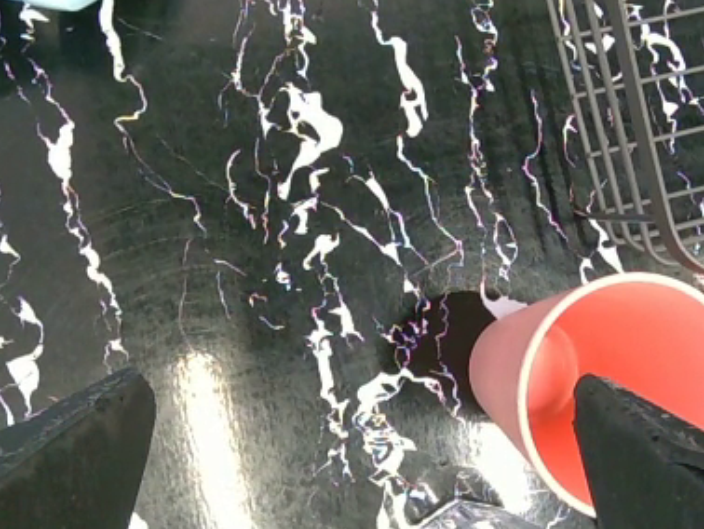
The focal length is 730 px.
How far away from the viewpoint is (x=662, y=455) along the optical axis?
0.335 ft

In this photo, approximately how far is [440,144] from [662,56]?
5.23 inches

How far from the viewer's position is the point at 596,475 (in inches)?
5.21

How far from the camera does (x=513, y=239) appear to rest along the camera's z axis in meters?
0.379

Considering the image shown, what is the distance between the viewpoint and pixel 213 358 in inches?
14.31

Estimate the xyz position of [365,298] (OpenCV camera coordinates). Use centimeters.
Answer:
(0.7, 1.8, 37.1)

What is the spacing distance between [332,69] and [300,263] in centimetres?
10.1

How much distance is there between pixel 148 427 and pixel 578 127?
1.000 feet

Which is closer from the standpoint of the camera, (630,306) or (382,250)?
(630,306)

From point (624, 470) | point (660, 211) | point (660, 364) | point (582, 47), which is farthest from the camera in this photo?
point (582, 47)

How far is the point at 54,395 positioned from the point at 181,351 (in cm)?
6.5

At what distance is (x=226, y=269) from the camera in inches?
14.44

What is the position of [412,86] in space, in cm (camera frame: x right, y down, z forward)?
(3.2, -9.2, 38.0)

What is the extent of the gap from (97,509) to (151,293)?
253 mm

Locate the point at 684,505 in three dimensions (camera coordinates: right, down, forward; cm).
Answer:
(4.5, 3.3, 9.5)

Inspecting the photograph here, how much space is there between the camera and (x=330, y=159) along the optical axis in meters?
0.374

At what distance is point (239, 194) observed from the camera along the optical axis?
0.370 metres

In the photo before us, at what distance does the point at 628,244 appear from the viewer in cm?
38.2

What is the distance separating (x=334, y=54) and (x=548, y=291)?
16.6cm

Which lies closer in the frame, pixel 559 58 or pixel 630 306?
pixel 630 306

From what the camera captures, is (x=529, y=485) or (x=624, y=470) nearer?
(x=624, y=470)

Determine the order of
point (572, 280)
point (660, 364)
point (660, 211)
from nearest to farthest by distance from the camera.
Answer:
point (660, 211) < point (660, 364) < point (572, 280)

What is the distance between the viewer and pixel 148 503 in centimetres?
35.6
